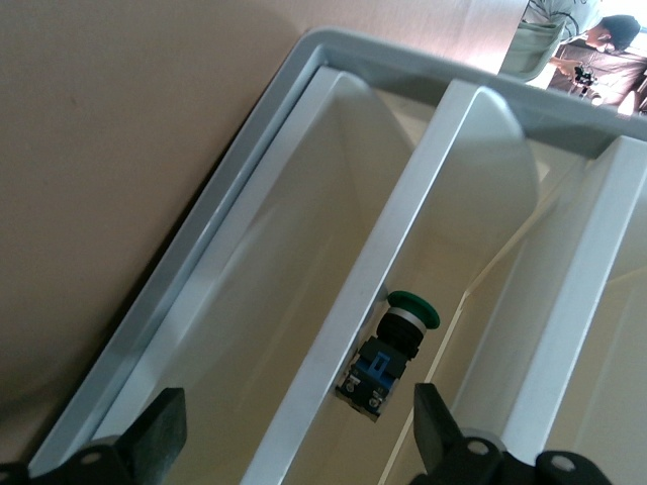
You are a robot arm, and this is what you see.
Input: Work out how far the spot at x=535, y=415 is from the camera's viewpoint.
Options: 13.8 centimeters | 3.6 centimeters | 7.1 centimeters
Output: 13.8 centimeters
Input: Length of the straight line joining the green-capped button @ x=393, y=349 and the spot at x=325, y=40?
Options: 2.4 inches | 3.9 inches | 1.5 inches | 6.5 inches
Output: 6.5 inches
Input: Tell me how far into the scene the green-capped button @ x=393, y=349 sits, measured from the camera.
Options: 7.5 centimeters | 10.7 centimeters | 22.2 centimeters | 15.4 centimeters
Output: 22.2 centimeters
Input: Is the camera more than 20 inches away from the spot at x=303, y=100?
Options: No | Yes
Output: No
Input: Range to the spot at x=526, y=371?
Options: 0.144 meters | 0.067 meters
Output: 0.144 meters
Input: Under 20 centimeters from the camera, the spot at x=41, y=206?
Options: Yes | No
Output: Yes
